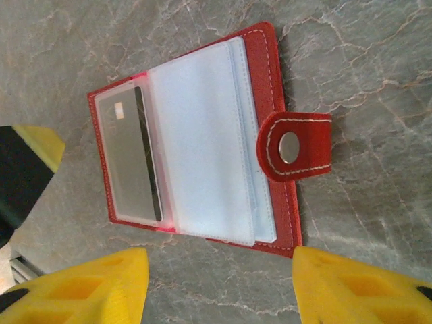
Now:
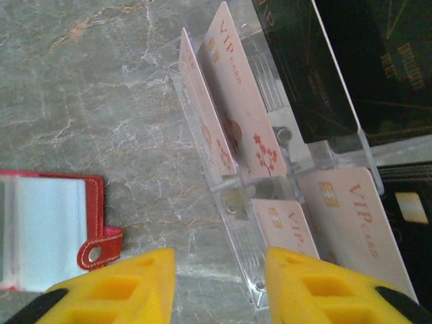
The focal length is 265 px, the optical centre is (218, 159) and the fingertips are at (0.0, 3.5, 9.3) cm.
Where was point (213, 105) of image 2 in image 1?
out of view
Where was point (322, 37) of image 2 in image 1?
out of view
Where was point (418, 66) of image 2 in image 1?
out of view
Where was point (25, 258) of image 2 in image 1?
[178, 188]
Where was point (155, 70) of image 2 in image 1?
out of view
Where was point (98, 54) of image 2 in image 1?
out of view
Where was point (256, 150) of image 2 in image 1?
out of view
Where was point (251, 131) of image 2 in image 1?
out of view
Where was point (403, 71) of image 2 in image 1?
out of view
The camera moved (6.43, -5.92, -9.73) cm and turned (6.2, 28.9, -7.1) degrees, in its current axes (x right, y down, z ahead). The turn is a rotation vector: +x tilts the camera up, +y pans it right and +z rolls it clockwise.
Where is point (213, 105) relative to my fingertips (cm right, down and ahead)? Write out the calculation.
Match in image 1: out of view, so can't triangulate
Depth ~ 14.1 cm
Right of the camera = (x - centre x) * depth / focal length = (213 - 218) * 14.1 / 265 = -0.3 cm
Down from the camera = (y - centre y) * depth / focal length = (105 - 159) * 14.1 / 265 = -2.9 cm
From the fingertips = (right, down, depth) - fingertips = (-0.3, -2.9, 14.1) - (0.0, 3.5, 9.3) = (-0.3, -6.4, 4.8) cm
Between the fingers? no
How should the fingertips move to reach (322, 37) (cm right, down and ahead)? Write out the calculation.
Match in image 1: out of view, so can't triangulate
Depth ~ 9.2 cm
Right of the camera = (x - centre x) * depth / focal length = (322 - 218) * 9.2 / 265 = 3.6 cm
Down from the camera = (y - centre y) * depth / focal length = (37 - 159) * 9.2 / 265 = -4.2 cm
From the fingertips = (right, down, depth) - fingertips = (3.6, -4.2, 9.2) - (0.0, 3.5, 9.3) = (3.6, -7.7, -0.1) cm
Between the fingers? no
